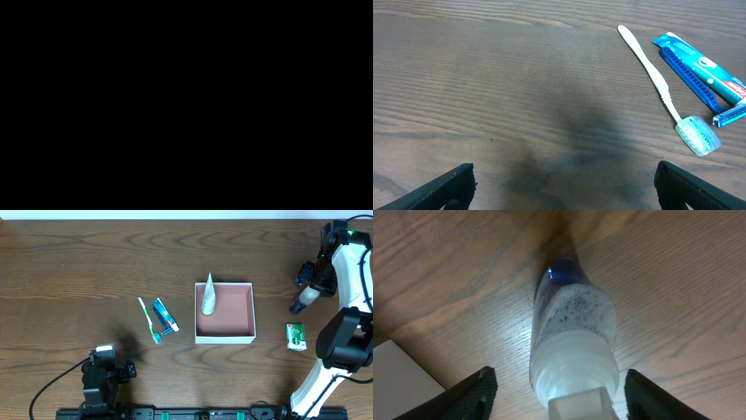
1. Please compute the straight-line distance between the toothbrush at <658, 82> and pixel <536, 37>. I need it in inches.
6.7in
2. How much farther than the toothbrush at <658, 82> is pixel <536, 37> from the camera (inches)?
1.8in
3. How far off is pixel <494, 21> from whoever took this picture (inches)?
11.3in
4. Please tell me the depth of pixel <663, 55> as seen from the camera. I need it in inches.
9.5in
5. In this image, which is closer: pixel <594, 150> or pixel <696, 199>?
Pixel <696, 199>
6. Which is more close to camera, pixel <687, 191> or pixel <462, 77>?
Pixel <687, 191>
7. how far apart pixel <696, 199> and pixel <687, 191>
I need it in inches.
0.2in
